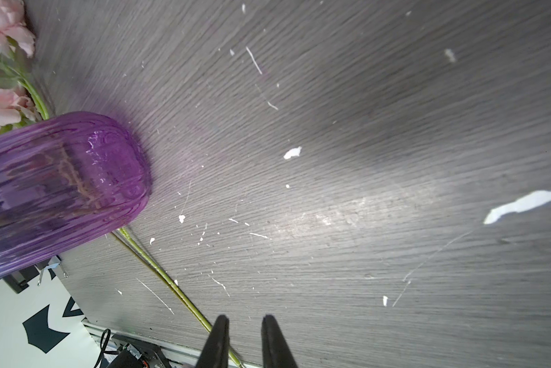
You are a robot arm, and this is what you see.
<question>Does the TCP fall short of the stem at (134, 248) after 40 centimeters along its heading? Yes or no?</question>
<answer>No</answer>
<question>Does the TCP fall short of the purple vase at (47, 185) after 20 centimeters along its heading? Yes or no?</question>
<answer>No</answer>
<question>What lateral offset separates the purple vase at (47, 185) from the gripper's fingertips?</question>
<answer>Left: 15.1 centimeters</answer>
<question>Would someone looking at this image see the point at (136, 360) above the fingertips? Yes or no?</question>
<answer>No</answer>
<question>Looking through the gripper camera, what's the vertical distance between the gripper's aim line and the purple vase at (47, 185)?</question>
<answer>Up: 1.8 centimeters</answer>
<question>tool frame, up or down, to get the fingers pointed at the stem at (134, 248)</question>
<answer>Down</answer>
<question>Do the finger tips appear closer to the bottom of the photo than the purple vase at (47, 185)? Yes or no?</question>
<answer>Yes</answer>
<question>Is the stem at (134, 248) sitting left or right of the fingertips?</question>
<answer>Left</answer>
